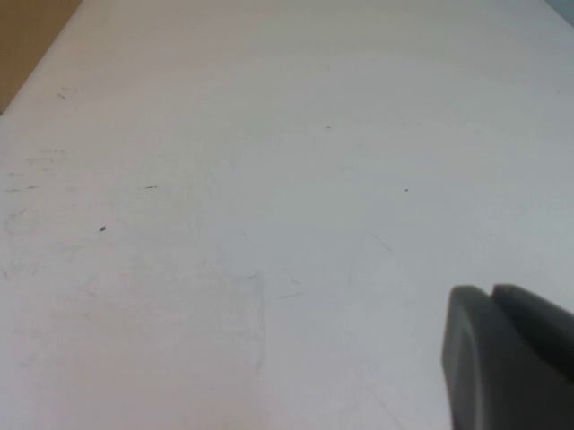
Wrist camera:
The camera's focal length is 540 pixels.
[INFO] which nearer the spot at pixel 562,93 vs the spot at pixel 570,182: The spot at pixel 570,182.
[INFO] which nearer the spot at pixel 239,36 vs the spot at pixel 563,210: The spot at pixel 563,210.
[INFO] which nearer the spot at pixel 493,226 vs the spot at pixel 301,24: The spot at pixel 493,226.
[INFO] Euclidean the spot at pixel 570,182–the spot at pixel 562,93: 12.9 cm.
